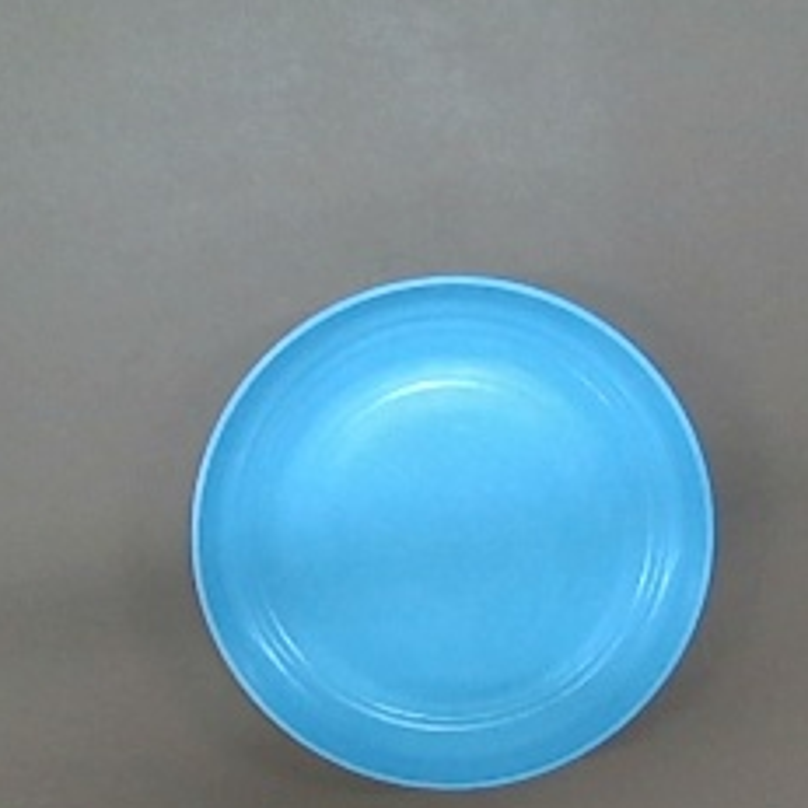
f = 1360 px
the blue plate at x=449, y=540 depth (inches) = 20.9
width of the blue plate at x=449, y=540 (inches) = 7.7
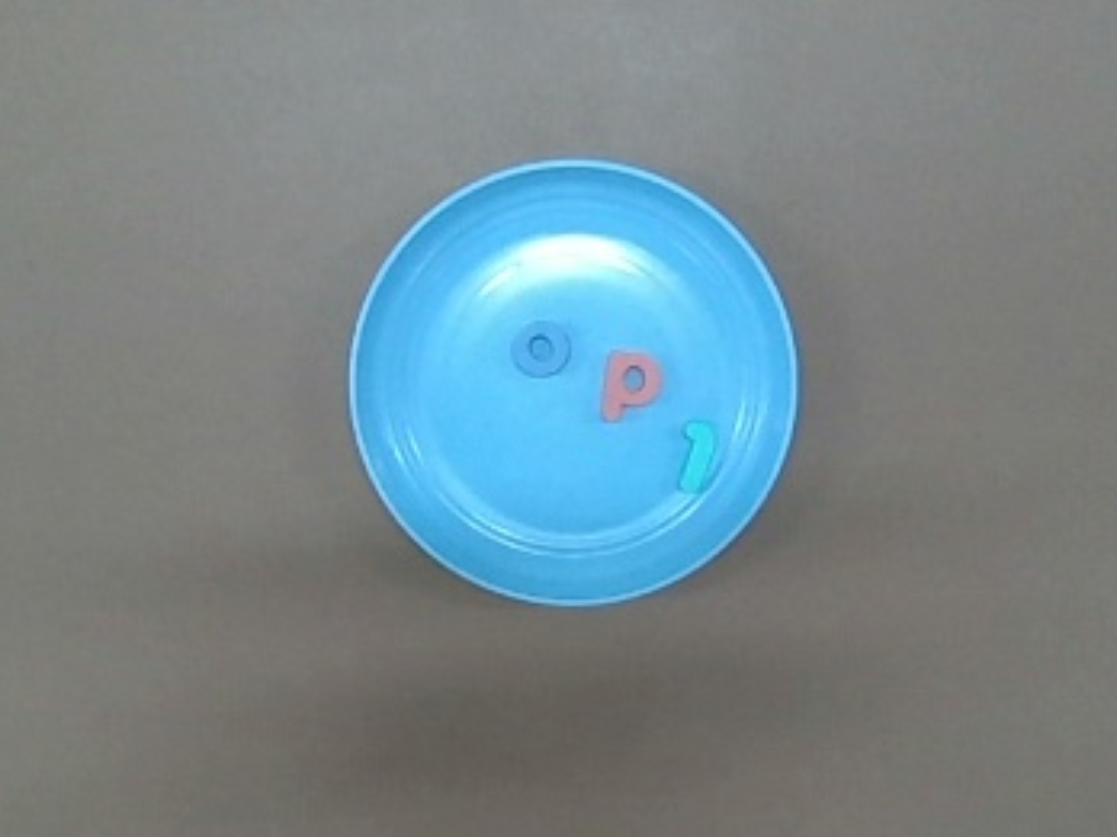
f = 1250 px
the blue plate at x=576, y=338 depth (inches) = 22.1
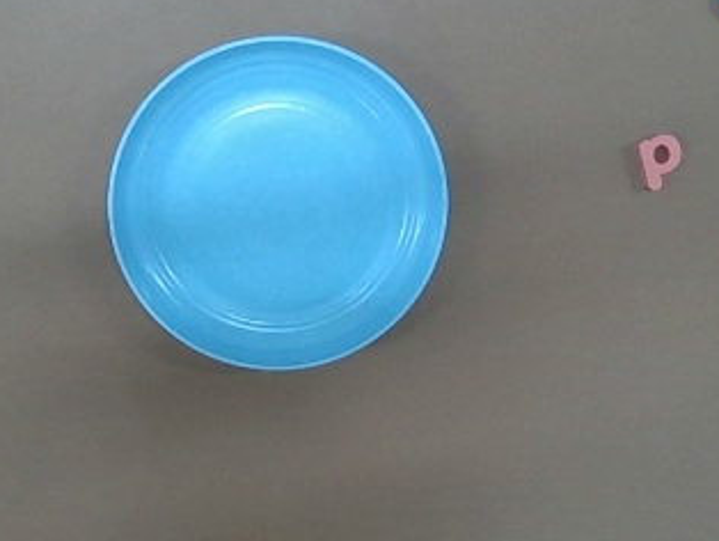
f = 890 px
the blue plate at x=280, y=173 depth (inches) = 20.9
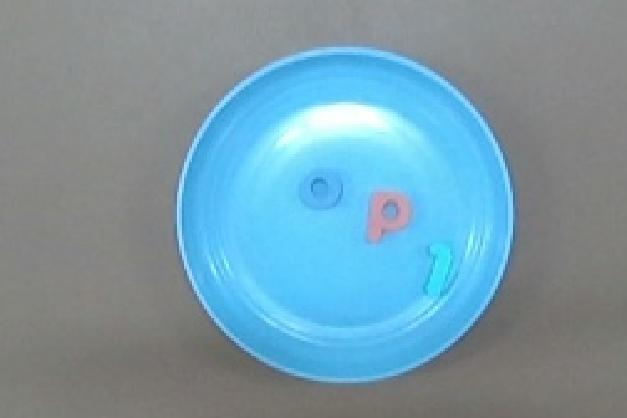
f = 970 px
the blue plate at x=344, y=202 depth (inches) = 22.9
